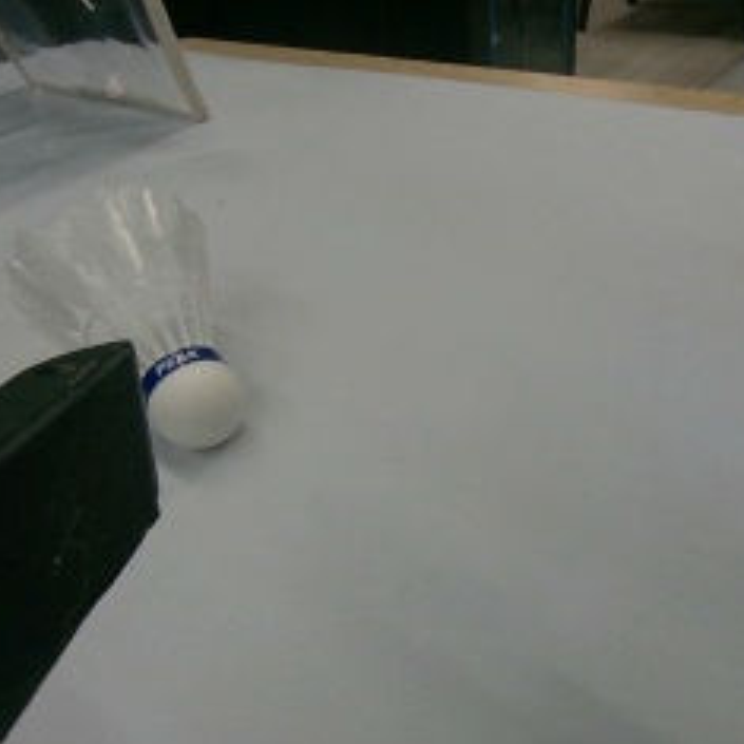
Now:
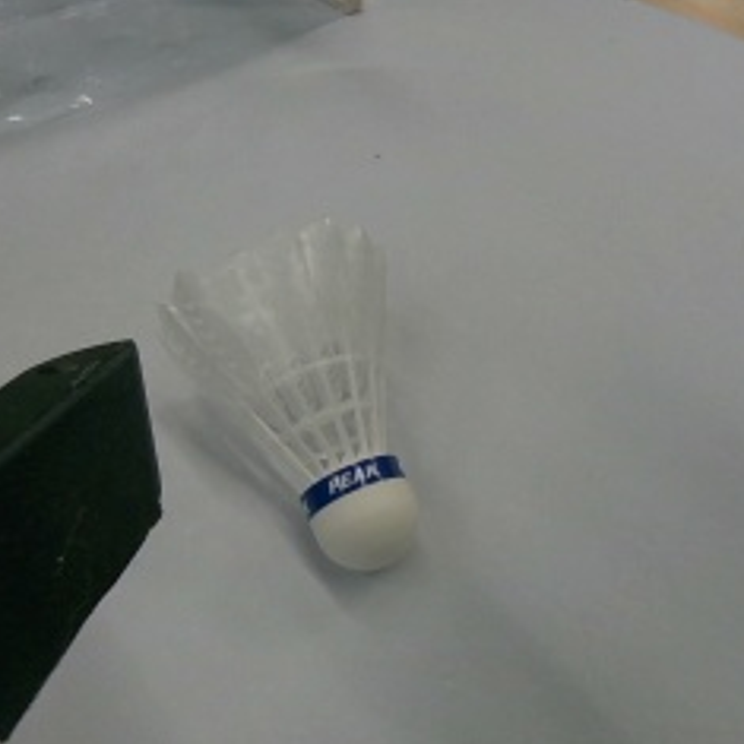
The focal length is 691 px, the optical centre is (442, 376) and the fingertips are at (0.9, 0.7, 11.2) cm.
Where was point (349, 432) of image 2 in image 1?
[173, 333]
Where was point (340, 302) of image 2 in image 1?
[154, 237]
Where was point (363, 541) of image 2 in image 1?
[187, 416]
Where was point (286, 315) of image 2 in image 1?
[109, 248]
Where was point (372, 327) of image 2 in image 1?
[188, 260]
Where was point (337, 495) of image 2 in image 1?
[161, 377]
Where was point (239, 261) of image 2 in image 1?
[66, 216]
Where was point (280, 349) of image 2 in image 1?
[108, 275]
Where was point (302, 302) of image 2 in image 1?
[121, 238]
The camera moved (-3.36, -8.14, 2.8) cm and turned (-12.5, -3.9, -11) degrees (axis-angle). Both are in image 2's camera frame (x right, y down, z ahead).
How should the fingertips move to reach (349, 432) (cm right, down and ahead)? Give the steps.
Same point in image 1: (173, 333)
Lens distortion: small
Corrected for the turn = (173, 333) rotated by (12.5, 3.9, 11) degrees = (243, 133)
Disparity in y = 133 - 432 = -299 px
Pixels from centre = 133 - 376 = -243 px
Depth = (focal length × move down - pixels from centre × move ahead) / disparity = (691 × (-8.14) - (-243) × 2.8) / (-299) = (-5624.74 - (-680.4)) / (-299) = -4944.34 / (-299) = 16.5 cm
Right of the camera = (x - centre x) × depth / focal length = (349 - 442) × 16.5 / 691 = -2.2 cm
Down from the camera = (y - centre y) × depth / focal length = (432 - 376) × 16.5 / 691 = 1.3 cm
Offset = (right, down, depth) - fingertips = (-2.2, 1.3, 16.5) - (0.9, 0.7, 11.2) = (-3.1, 0.6, 5.3) cm
Is that point where the fingertips would close? no
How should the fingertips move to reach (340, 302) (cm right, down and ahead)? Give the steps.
Same point in image 1: (154, 237)
Lens distortion: small
Corrected for the turn = (154, 237) rotated by (12.5, 3.9, 11) degrees = (235, 24)
Disparity in y = 24 - 302 = -278 px
Pixels from centre = 24 - 376 = -352 px
Depth = (focal length × move down - pixels from centre × move ahead) / disparity = (691 × (-8.14) - (-352) × 2.8) / (-278) = (-5624.74 - (-985.6)) / (-278) = -4639.14 / (-278) = 16.7 cm
Right of the camera = (x - centre x) × depth / focal length = (340 - 442) × 16.7 / 691 = -2.5 cm
Down from the camera = (y - centre y) × depth / focal length = (302 - 376) × 16.7 / 691 = -1.8 cm
Offset = (right, down, depth) - fingertips = (-2.5, -1.8, 16.7) - (0.9, 0.7, 11.2) = (-3.4, -2.5, 5.5) cm
Is that point where the fingertips would close? no
